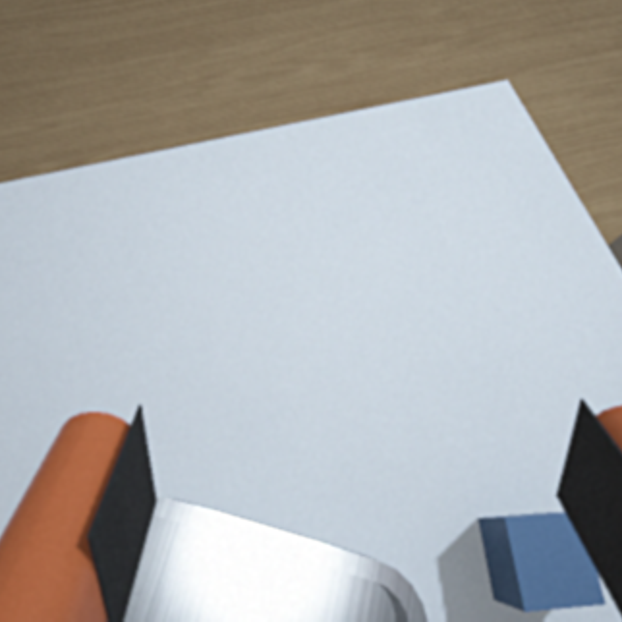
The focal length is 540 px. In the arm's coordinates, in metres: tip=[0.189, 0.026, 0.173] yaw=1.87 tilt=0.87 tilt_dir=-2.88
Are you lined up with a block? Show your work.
Block: at (537, 563)
Where the gripper would land if it went straight down: (311, 485)
Gap right in the image ≈ 0.065 m
Gap up in the image ≈ -0.023 m
Image right, in the arm's axes = (cos(yaw), sin(yaw)) = (cos(1.87), sin(1.87)) = (-0.295, 0.956)
Image up, in the arm's axes = (-sin(yaw), cos(yaw)) = (-0.956, -0.295)
Move = gap right × image right + gap up × image up = 0.065 × (-0.295, 0.956) + (-0.023) × (-0.956, -0.295) = (0.003, 0.069) m
Target = tip + move = (0.189, 0.026) + (0.003, 0.069) = (0.192, 0.095) m
Distance to move = √(0.003² + 0.069²) = 0.069 m
Lined up (within 0.02 m)? 0.069 ≥ 0.02, so no
